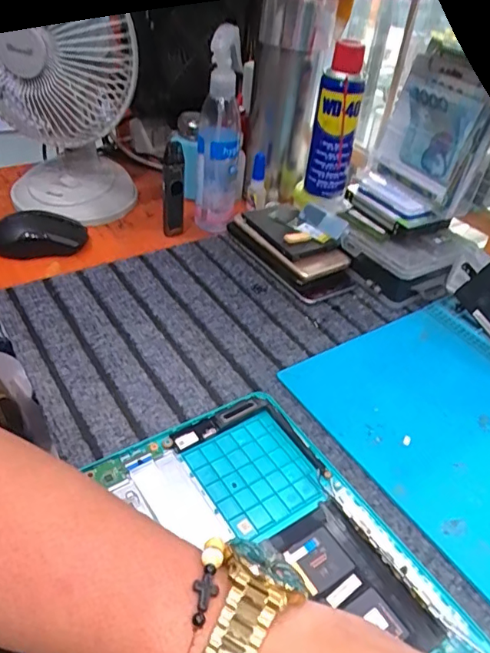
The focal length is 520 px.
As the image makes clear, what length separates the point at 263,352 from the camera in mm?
497

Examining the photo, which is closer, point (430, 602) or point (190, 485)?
point (430, 602)

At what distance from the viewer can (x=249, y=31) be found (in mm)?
779

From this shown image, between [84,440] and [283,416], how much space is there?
0.513 feet

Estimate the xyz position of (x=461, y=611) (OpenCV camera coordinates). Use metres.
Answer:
(0.136, 0.178, 0.326)

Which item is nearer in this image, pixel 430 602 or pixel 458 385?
pixel 430 602

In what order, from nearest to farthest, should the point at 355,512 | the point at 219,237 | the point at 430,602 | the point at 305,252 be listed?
the point at 430,602 → the point at 355,512 → the point at 305,252 → the point at 219,237

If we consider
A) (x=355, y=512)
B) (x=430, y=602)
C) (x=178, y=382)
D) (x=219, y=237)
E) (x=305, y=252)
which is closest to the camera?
(x=430, y=602)

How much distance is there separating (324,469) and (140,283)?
0.291 m

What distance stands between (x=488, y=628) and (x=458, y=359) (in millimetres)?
250

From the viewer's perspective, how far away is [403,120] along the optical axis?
0.562 meters

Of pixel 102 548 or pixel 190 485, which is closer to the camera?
pixel 102 548

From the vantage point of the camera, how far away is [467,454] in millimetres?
418

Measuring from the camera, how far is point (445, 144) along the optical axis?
1.706 ft

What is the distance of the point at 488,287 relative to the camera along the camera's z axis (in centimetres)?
52.2

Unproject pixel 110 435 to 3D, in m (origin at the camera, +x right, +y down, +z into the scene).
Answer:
(-0.104, 0.084, 0.404)

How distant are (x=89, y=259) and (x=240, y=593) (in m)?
0.465

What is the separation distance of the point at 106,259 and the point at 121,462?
1.044 feet

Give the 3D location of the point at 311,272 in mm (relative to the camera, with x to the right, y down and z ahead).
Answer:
(72, -59, 567)

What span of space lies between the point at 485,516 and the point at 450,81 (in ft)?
1.320

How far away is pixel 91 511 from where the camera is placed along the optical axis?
24.5cm

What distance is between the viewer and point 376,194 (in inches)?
23.41

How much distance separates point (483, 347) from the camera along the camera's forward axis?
52.7 centimetres
